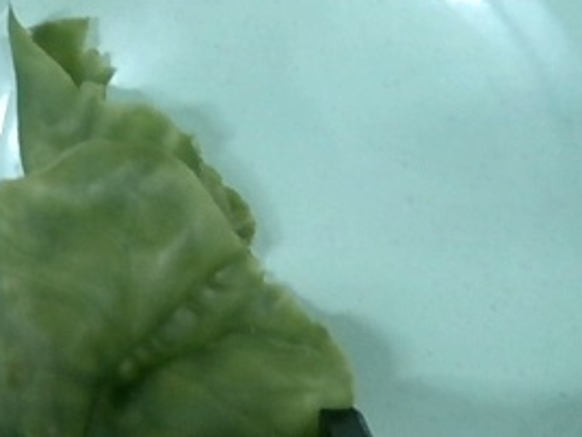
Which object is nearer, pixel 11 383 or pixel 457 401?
pixel 11 383

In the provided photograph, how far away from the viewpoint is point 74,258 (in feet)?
0.49

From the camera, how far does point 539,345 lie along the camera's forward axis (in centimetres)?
16.6

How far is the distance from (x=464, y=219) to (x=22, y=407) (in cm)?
8.9

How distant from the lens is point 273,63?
0.541 ft

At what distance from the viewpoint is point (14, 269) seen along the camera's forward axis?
150mm

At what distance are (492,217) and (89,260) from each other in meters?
0.08

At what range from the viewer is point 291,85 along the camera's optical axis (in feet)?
0.54

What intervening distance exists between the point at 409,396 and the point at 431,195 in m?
0.04

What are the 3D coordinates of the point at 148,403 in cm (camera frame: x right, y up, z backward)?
(-2.6, -3.3, -15.1)

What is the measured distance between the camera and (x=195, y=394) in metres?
0.15

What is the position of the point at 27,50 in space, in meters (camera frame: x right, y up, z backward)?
(-0.053, 0.034, -0.162)

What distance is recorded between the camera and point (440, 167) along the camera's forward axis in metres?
0.17

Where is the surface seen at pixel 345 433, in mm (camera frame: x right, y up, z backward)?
(8, -36, -147)

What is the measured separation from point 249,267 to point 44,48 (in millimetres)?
61

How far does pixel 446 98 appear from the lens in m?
0.16

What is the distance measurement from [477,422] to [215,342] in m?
0.05

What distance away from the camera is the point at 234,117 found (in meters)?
0.17

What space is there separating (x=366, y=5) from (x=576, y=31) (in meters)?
0.04
